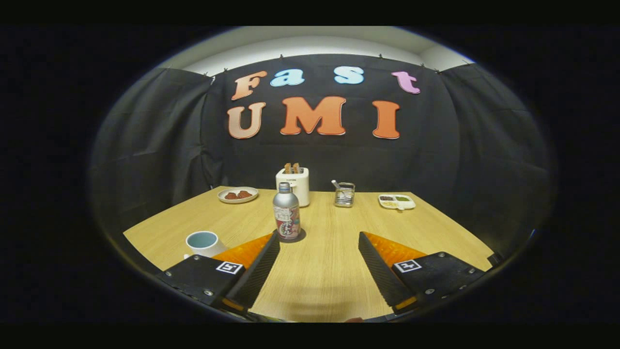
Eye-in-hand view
Depth of the wooden table at (x=319, y=271) from the viewer?
=> Roughly 265 millimetres
Verify: the surface at (x=404, y=138) has smaller depth from the camera than the bottle at (x=286, y=213).
=> No
Give me the range from the camera to the divided tray at (x=396, y=201).
=> Roughly 607 millimetres
Is the surface at (x=423, y=109) in front of the surface at (x=360, y=218), as seen from the camera?
=> No
distance from camera to the surface at (x=313, y=213)?
=> Roughly 563 millimetres
What's the range from the camera to the surface at (x=305, y=266)?
=> Roughly 281 millimetres
